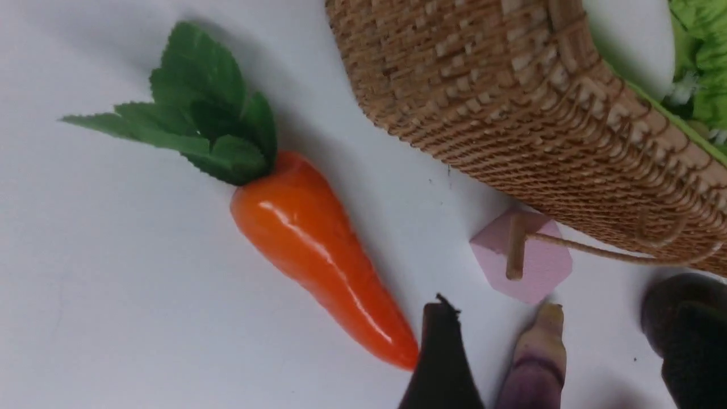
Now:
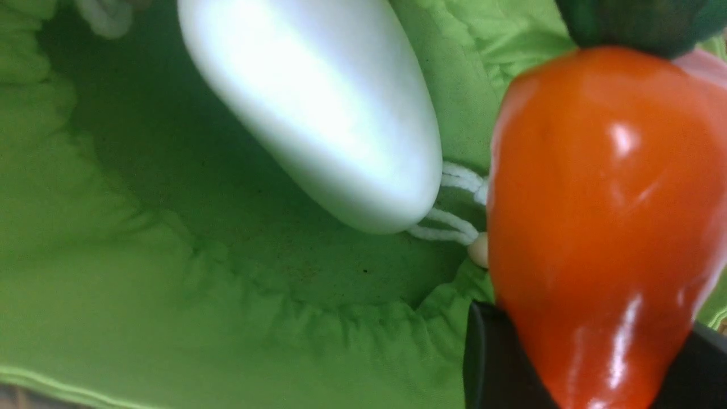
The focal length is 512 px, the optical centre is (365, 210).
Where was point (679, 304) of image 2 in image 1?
moved
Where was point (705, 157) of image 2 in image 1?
out of view
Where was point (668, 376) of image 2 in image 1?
on the gripper
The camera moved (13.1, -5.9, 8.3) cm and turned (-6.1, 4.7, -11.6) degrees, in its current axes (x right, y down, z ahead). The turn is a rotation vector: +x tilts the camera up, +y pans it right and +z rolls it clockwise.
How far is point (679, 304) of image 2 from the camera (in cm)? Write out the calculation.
Match in image 1: it moved, so can't triangulate
Depth ≈ 8.7 cm
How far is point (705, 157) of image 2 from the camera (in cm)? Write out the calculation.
Match in image 1: out of view, so can't triangulate
Depth ≈ 7.5 cm
